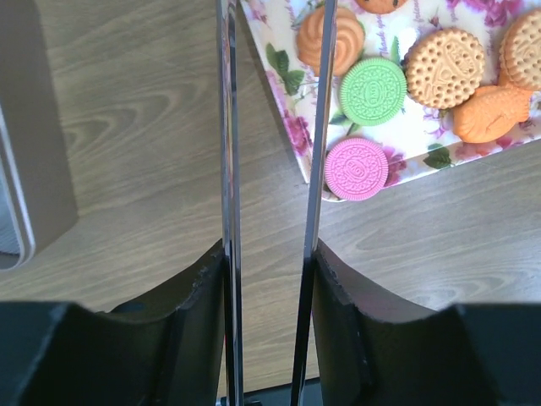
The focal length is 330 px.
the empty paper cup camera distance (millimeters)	Not in the image
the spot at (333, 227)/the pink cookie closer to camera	pink cookie
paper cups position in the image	Not visible
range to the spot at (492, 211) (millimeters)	264
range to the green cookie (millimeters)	218
